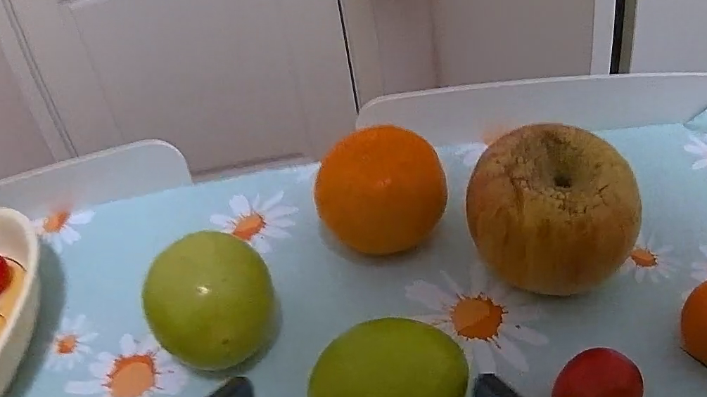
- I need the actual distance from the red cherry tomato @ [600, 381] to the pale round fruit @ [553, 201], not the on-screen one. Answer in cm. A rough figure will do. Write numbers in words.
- seven centimetres
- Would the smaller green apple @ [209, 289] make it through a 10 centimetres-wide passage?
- yes
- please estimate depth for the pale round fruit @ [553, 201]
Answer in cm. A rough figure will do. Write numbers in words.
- eighteen centimetres
